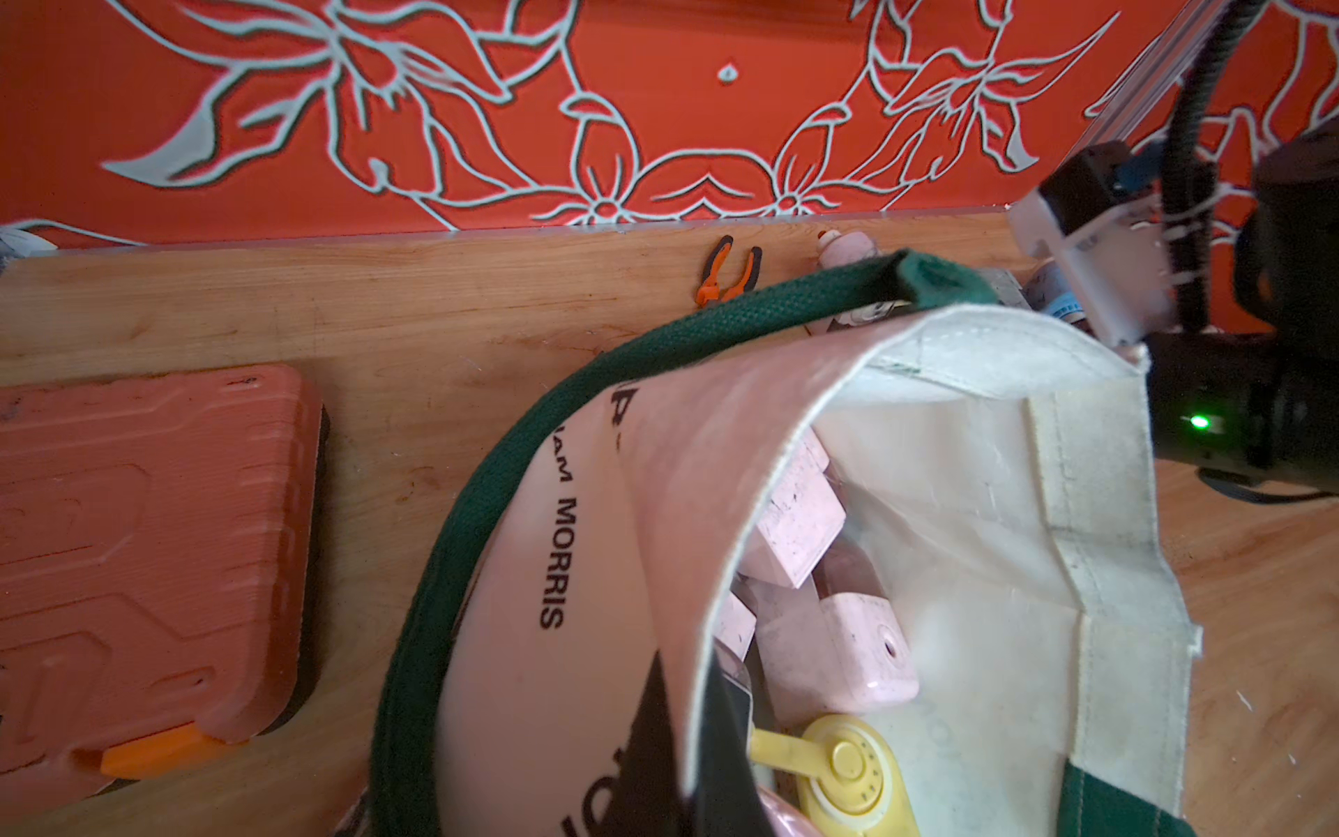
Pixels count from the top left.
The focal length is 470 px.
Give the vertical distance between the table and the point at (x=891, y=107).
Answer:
It's 0.110 metres up.
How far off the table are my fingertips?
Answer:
I'd estimate 0.201 metres.
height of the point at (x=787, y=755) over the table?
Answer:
It's 0.080 metres up.
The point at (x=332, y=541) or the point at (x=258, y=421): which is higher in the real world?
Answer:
The point at (x=258, y=421) is higher.
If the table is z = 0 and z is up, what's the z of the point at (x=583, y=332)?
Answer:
It's 0.000 metres up.
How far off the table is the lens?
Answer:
The camera is at 0.306 metres.
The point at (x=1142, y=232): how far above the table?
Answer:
It's 0.207 metres up.
